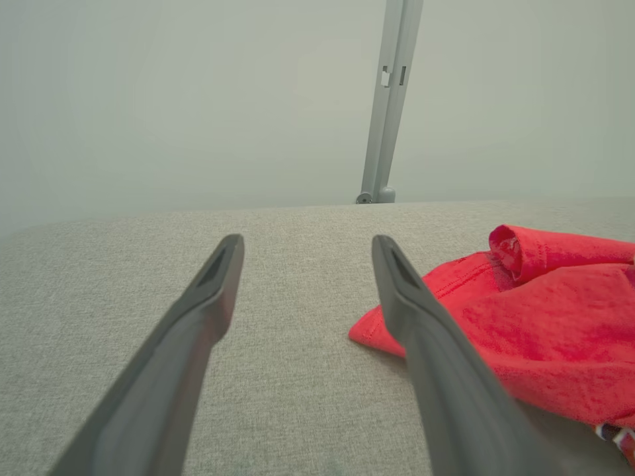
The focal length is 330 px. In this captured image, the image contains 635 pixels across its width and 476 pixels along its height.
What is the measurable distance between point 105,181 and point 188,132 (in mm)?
206

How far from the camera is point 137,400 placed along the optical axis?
0.185ft

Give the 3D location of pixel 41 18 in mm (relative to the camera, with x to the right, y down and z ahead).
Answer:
(-447, -356, 465)

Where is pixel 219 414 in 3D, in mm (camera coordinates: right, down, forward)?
(-58, 104, 188)

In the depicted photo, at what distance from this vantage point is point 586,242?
250 mm

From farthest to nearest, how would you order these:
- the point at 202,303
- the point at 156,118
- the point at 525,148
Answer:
1. the point at 525,148
2. the point at 156,118
3. the point at 202,303

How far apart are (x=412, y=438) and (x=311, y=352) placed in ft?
0.255

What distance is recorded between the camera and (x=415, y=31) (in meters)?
0.592

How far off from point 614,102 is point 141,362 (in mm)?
1043

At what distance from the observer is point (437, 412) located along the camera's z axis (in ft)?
0.213

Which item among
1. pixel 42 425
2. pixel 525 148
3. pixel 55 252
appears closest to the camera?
pixel 42 425

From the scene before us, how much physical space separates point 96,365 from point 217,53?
1.753 ft

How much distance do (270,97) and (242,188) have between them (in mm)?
199

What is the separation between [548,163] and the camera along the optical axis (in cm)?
80.7

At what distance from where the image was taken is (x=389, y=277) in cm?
9.0

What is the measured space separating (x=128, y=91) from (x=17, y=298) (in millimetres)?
443

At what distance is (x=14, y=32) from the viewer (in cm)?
46.6

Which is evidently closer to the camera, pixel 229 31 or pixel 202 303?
pixel 202 303

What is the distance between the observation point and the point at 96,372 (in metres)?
0.204

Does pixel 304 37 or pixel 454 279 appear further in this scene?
pixel 304 37

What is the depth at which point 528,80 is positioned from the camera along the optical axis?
681 millimetres

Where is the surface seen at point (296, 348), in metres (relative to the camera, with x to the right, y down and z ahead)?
(-0.014, 0.077, 0.227)

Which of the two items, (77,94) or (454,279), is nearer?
(454,279)
